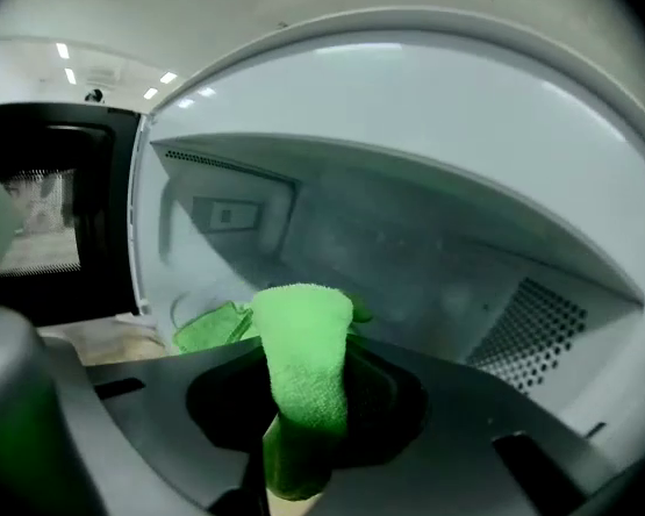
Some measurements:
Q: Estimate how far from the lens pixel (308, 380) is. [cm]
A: About 8.3 cm
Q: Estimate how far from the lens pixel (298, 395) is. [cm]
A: About 8.4 cm
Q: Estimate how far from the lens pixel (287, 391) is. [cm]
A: About 8.3 cm
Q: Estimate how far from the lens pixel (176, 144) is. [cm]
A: About 12.5 cm
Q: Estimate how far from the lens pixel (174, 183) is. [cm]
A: About 15.4 cm
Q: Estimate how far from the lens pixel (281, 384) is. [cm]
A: About 8.2 cm
